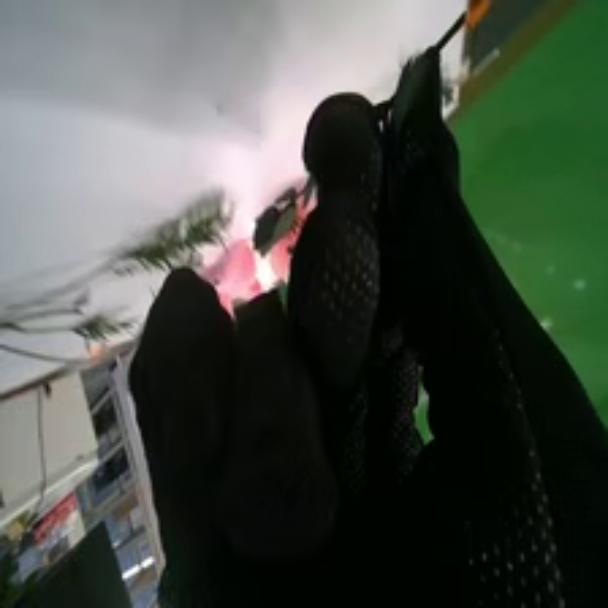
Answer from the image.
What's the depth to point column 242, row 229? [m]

around 0.252 m

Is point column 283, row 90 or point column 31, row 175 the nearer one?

point column 31, row 175

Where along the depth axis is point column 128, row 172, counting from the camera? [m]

around 0.124 m

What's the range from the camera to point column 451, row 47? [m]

around 0.236 m

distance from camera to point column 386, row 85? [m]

around 0.216 m

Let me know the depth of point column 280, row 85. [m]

around 0.144 m

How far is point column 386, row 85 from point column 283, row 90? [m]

around 0.100 m

